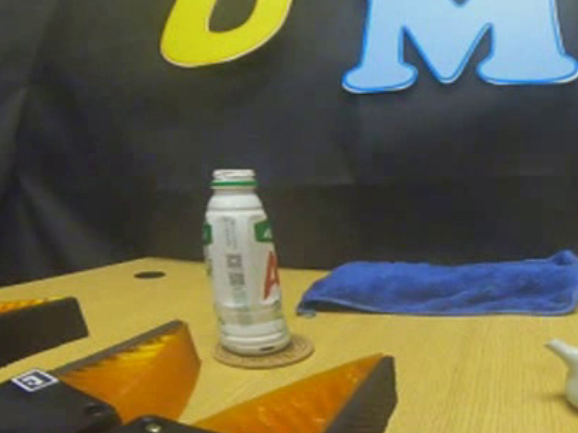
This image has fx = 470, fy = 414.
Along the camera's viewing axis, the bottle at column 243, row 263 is 14.3 inches out.
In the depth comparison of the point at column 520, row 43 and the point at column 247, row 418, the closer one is the point at column 247, row 418.
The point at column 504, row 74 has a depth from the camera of 22.5 inches.
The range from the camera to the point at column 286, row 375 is 13.5 inches.
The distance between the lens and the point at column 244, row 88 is 29.7 inches.
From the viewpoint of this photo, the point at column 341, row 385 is 5.1 inches away.
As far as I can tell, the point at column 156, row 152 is 32.8 inches from the camera.
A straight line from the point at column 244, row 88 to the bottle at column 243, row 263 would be 19.2 inches long.
